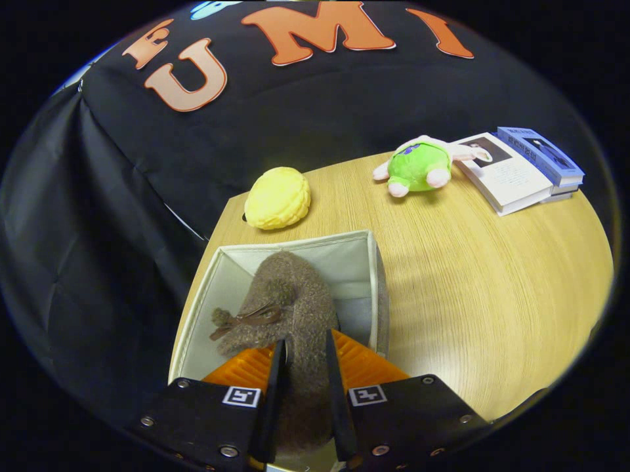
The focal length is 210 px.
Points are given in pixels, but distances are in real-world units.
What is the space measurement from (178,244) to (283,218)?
1.893ft

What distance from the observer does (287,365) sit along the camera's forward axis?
0.102 m

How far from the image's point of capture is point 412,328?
24.5 cm

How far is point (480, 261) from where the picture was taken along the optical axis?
0.866 feet

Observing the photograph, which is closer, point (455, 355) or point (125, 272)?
point (455, 355)

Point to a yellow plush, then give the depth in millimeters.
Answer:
(277,198), 420 millimeters

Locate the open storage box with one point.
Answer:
[378, 288]

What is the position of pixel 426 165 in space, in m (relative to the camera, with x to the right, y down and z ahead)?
(0.195, -0.142, 0.321)

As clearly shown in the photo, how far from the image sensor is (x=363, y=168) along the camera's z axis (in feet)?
1.788

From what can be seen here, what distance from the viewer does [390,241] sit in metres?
0.362

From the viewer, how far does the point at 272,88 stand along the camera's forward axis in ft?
1.520

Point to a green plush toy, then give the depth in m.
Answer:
[421,167], 0.329 m

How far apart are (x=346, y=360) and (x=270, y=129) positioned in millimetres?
675

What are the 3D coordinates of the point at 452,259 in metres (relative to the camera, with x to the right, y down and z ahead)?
(0.218, 0.041, 0.289)

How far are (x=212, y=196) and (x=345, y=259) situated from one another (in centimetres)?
73.3

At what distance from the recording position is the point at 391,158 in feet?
1.301

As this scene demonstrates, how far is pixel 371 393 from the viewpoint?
0.058 m

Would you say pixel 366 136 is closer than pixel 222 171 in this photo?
Yes

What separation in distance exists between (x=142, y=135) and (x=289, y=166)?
1.992 feet

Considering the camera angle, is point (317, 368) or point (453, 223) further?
point (453, 223)

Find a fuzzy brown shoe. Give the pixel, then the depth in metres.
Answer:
[287,308], 0.144 metres
